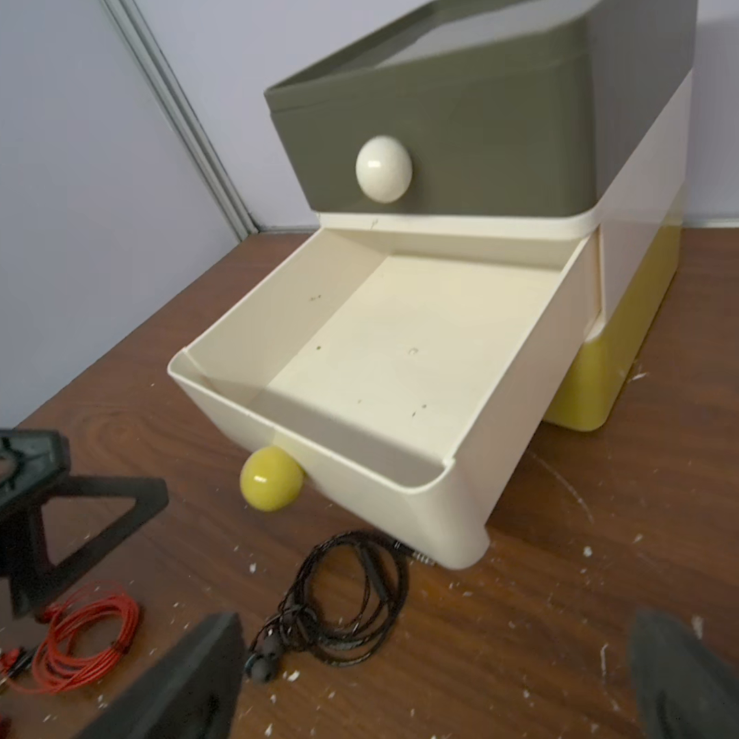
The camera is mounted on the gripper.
If a wiper moved rightward across the whole photo, which would it pass later, the yellow knob at pixel x=269, y=475 or the white knob at pixel x=384, y=167? the white knob
If this image were projected onto a thin screen and watched from behind the screen, would the yellow knob at pixel x=269, y=475 appear to the right or left of the white knob at pixel x=384, y=167? right
